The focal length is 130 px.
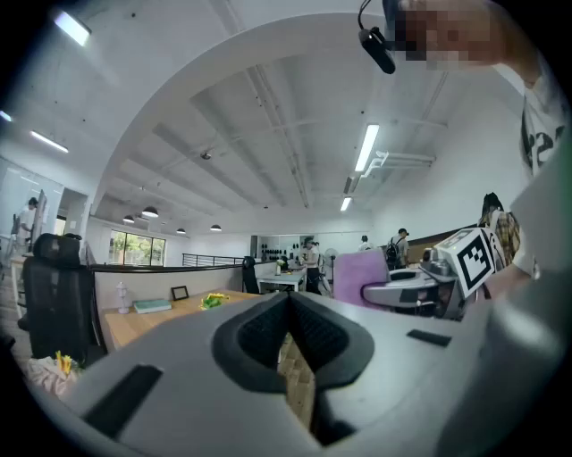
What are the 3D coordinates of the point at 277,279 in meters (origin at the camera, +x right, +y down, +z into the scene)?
(-0.164, 0.972, 2.310)

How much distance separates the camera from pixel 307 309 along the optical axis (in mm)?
80

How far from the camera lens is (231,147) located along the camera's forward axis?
2642 millimetres

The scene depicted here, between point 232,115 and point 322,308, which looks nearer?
point 322,308

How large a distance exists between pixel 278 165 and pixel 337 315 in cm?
387.6

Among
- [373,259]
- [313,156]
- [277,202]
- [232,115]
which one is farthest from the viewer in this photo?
[277,202]

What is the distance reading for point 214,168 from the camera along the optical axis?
3616mm

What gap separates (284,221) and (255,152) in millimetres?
3358

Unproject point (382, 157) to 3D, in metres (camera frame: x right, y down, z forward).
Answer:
(1.682, -1.210, 1.931)

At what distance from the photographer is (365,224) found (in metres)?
5.248

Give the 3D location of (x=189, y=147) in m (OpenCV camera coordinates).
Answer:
(-2.465, -1.981, 2.673)

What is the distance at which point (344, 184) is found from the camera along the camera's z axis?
401.7cm

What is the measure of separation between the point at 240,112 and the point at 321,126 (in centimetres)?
151.4

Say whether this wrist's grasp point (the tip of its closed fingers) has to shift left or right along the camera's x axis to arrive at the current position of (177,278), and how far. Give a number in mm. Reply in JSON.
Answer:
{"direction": "left", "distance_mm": 956}

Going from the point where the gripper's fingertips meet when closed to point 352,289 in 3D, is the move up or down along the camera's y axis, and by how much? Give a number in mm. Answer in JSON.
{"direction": "down", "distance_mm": 46}

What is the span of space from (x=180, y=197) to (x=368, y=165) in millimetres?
6537

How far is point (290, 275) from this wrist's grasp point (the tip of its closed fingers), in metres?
2.857

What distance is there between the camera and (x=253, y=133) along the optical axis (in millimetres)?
2280

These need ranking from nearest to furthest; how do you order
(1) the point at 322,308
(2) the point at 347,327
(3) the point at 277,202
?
(2) the point at 347,327
(1) the point at 322,308
(3) the point at 277,202

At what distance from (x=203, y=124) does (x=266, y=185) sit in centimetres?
262.2

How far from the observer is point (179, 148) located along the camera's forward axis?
8.320 feet

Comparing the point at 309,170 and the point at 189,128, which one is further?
the point at 309,170

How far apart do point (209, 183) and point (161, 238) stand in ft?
10.902

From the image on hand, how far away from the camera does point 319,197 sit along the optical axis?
501.2 centimetres

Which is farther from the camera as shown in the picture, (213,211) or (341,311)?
(213,211)

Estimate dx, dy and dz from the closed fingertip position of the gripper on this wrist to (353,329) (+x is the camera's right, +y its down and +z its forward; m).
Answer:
(0.023, -0.005, -0.061)

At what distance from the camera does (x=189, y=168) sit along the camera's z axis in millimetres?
3349
